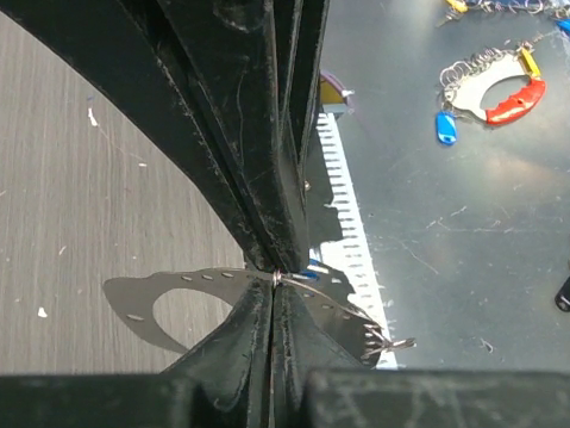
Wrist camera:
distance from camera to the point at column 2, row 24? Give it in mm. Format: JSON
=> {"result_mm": 646}
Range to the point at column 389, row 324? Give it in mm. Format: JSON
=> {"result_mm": 493}
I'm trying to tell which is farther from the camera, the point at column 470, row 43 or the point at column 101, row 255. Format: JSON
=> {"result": "point at column 470, row 43"}
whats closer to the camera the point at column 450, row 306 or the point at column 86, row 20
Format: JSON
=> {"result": "point at column 86, row 20"}
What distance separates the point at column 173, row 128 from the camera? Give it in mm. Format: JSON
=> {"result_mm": 104}
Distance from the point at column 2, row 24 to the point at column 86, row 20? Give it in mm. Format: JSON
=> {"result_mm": 682}
